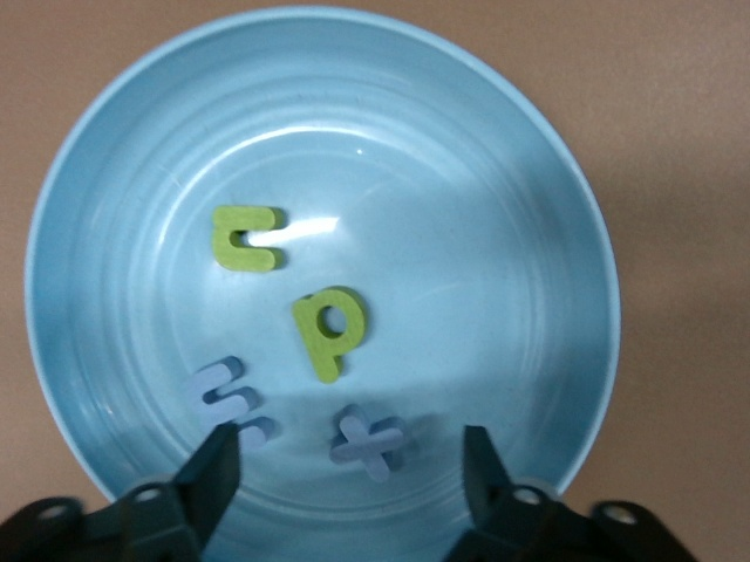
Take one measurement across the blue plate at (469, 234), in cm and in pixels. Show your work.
Physical size: about 19.6 cm
Edges: (25, 284), (618, 284)
Apparent size = 618 - 25 = 593 px
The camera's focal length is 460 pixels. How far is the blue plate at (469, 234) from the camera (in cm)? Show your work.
Distance = focal length * physical size / apparent size = 460 * 19.6 / 593 = 15.2 cm
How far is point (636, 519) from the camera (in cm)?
9.8
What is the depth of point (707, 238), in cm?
15.3
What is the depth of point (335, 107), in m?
0.155
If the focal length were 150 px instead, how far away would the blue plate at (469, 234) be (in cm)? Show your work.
Distance = focal length * physical size / apparent size = 150 * 19.6 / 593 = 5.0 cm
